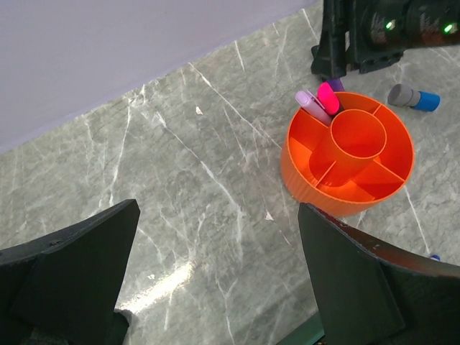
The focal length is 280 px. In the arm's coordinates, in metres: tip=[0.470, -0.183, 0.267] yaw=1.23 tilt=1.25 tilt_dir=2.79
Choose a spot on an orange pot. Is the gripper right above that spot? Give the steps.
Orange pot: pixel (343, 167)
Going straight down, the gripper lands at: (221, 253)
Offset right in the picture ≈ 0.141 m
Offset up in the picture ≈ 0.088 m
Picture right, in the arm's axes = (cos(yaw), sin(yaw)) = (cos(1.23), sin(1.23)) = (0.334, 0.942)
Picture up, in the arm's axes = (-sin(yaw), cos(yaw)) = (-0.942, 0.334)
Move = offset right * picture right + offset up * picture up = 0.141 * (0.334, 0.942) + 0.088 * (-0.942, 0.334) = (-0.036, 0.162) m
Target = tip + move = (0.470, -0.183) + (-0.036, 0.162) = (0.434, -0.021) m
Length of the move = sqrt((-0.036)^2 + 0.162^2) = 0.166 m
Lined up (within 0.02 m)? 0.166 >= 0.02, so no
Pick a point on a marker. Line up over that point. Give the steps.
Marker: pixel (310, 104)
Going straight down, the gripper lands at: (221, 253)
Offset right in the picture ≈ 0.101 m
Offset up in the picture ≈ 0.153 m
Picture right, in the arm's axes = (cos(yaw), sin(yaw)) = (cos(1.23), sin(1.23)) = (0.334, 0.942)
Picture up, in the arm's axes = (-sin(yaw), cos(yaw)) = (-0.942, 0.334)
Move = offset right * picture right + offset up * picture up = 0.101 * (0.334, 0.942) + 0.153 * (-0.942, 0.334) = (-0.110, 0.146) m
Target = tip + move = (0.470, -0.183) + (-0.110, 0.146) = (0.360, -0.037) m
Length of the move = sqrt((-0.110)^2 + 0.146^2) = 0.183 m
Lined up already (within 0.02 m)? 0.183 >= 0.02, so no
